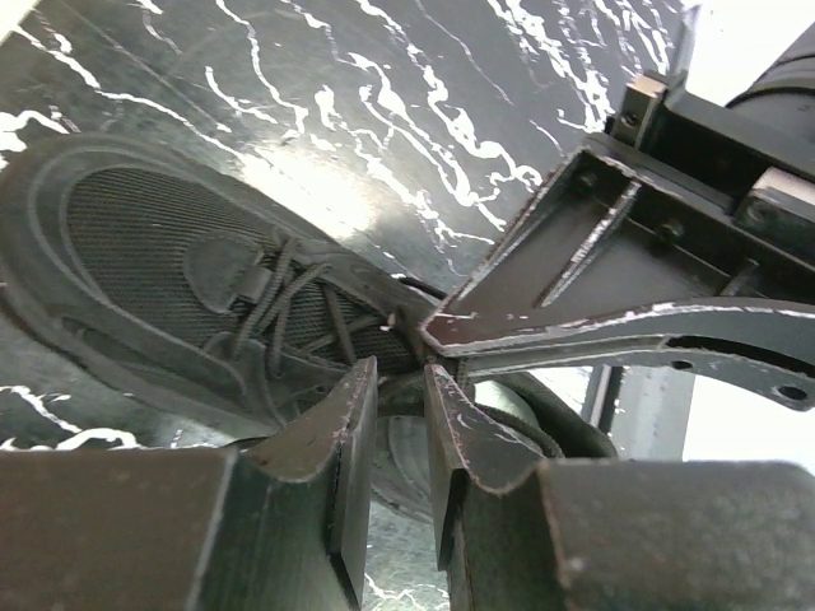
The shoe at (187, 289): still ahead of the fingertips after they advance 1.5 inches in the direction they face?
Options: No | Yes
No
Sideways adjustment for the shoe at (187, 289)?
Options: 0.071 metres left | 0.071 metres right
0.071 metres left
